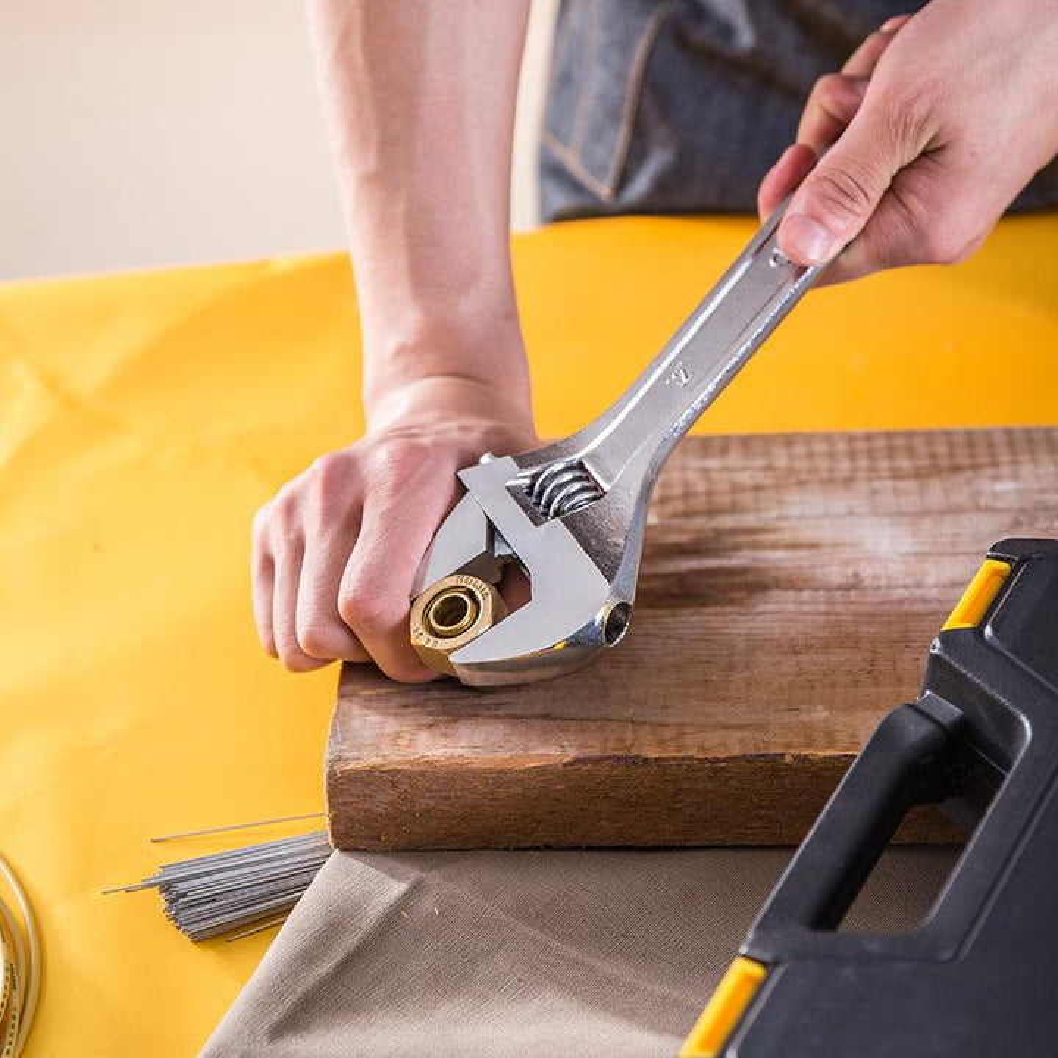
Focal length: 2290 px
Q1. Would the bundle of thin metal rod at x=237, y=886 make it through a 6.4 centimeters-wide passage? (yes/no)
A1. Yes.

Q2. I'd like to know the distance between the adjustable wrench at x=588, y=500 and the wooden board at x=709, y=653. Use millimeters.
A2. Approximately 82 millimeters.

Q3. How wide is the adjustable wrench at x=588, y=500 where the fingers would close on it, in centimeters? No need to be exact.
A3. Approximately 7 centimeters.

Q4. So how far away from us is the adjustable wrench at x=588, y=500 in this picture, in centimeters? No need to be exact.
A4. Approximately 96 centimeters.

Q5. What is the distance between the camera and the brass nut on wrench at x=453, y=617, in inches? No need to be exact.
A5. Approximately 37 inches.

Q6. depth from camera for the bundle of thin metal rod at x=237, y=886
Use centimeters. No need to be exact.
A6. Approximately 93 centimeters.

